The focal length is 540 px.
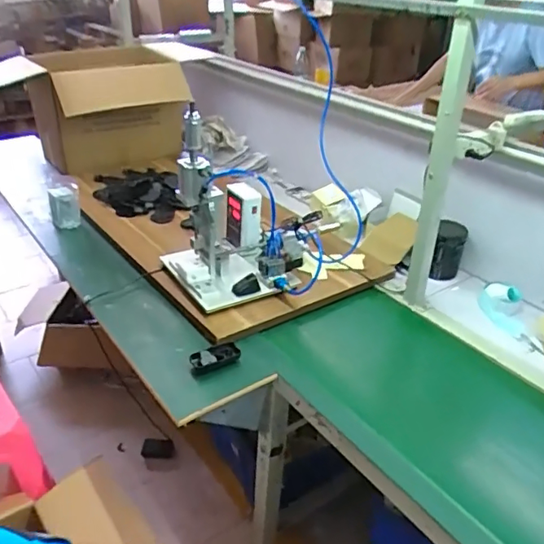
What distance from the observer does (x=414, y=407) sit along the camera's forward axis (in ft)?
4.953

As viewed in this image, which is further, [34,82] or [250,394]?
[34,82]

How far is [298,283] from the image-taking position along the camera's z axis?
1481mm

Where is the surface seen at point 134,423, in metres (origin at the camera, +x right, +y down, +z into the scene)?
(-0.480, 0.529, 1.907)

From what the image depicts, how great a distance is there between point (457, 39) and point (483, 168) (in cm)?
50.7

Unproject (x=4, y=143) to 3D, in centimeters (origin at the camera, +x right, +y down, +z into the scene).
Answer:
(-121.4, -58.2, 247.4)

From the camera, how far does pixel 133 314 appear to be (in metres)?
1.304

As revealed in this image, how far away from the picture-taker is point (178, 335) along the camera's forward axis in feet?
4.077

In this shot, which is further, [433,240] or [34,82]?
[34,82]

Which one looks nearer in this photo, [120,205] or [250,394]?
[250,394]

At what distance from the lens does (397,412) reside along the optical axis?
4.962 ft

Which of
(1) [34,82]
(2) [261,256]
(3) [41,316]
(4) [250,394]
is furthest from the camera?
(3) [41,316]

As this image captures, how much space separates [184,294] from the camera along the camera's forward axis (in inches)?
56.29

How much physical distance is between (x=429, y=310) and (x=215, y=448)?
89.5 cm

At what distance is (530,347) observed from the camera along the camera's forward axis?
136.8 centimetres

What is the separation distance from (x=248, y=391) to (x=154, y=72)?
4.639ft

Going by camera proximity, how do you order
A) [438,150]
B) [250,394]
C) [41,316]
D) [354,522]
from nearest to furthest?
[250,394] → [438,150] → [354,522] → [41,316]

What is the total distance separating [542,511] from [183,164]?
42.98 inches

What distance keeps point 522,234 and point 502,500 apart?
905 mm

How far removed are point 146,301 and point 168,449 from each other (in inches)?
30.21

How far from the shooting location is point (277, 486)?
1.419m

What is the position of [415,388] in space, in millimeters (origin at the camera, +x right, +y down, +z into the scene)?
(398, 322, 1510)

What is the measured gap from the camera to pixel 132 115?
2170 millimetres
